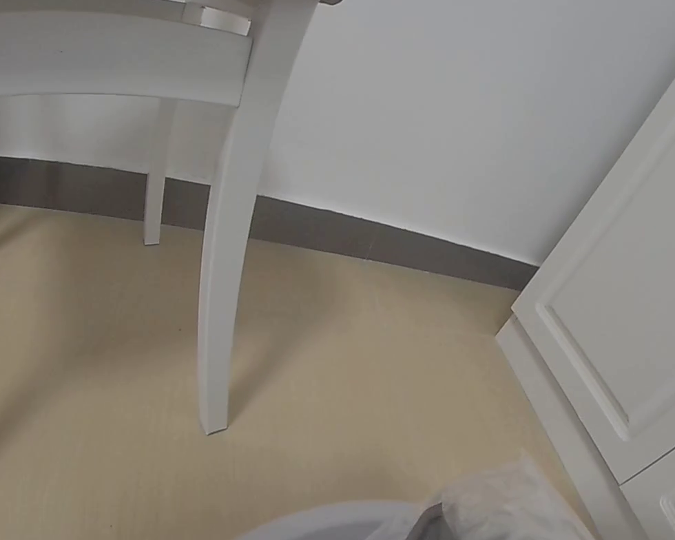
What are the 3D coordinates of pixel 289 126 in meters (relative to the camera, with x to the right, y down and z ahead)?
(-0.090, -0.245, 0.622)

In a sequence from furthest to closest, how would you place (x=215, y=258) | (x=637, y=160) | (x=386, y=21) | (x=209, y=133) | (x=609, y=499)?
(x=209, y=133) → (x=386, y=21) → (x=637, y=160) → (x=609, y=499) → (x=215, y=258)

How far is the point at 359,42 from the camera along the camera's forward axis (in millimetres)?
543

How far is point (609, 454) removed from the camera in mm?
370

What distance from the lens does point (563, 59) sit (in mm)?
549

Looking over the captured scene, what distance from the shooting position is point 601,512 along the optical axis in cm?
35.9

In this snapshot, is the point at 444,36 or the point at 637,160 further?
the point at 444,36

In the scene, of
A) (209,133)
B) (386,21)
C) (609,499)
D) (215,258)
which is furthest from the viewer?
(209,133)

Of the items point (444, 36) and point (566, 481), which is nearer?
point (566, 481)

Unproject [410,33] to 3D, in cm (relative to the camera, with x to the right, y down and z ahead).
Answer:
(9.4, -39.2, 53.4)

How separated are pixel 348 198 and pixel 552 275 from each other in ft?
1.38

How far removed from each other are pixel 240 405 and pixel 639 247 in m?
0.60

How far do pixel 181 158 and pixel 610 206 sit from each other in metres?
0.73

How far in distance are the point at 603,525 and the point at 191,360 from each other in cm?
65.8

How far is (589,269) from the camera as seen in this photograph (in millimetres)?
486

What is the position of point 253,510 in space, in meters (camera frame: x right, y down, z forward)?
(-0.105, 0.245, 0.334)

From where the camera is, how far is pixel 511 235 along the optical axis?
32.09 inches

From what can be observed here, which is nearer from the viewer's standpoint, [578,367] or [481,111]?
[578,367]

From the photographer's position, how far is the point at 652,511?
276 millimetres

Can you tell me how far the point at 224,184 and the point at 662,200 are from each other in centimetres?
54.9

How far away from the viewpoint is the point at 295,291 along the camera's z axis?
651mm

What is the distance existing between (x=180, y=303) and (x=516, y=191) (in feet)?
2.30

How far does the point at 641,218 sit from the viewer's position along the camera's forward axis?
404 mm
